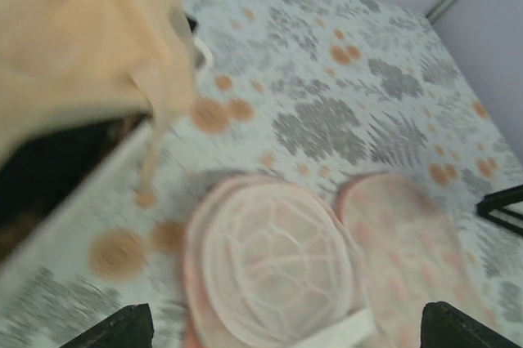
Wrist camera view: which way, up or down, to aim the gripper at the peach cloth at (47, 65)? -> The answer is up.
In this wrist-cam shot, is the peach cloth at (47, 65) right of the fingers? -> nope
The peach cloth at (47, 65): how far in front of the fingers, along the direction the hand points? -> 4.6 in from the fingertips.
